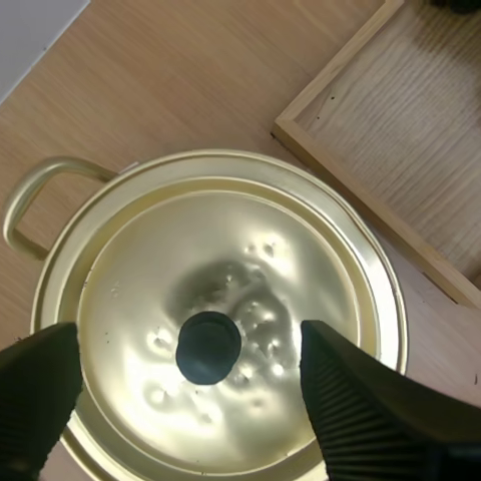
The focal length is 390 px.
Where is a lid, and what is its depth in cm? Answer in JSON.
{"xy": [233, 243], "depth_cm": 18.0}
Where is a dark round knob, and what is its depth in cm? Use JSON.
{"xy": [208, 348], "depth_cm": 15.1}
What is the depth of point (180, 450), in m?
0.181
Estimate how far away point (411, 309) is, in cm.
24.6
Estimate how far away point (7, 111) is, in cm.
26.0
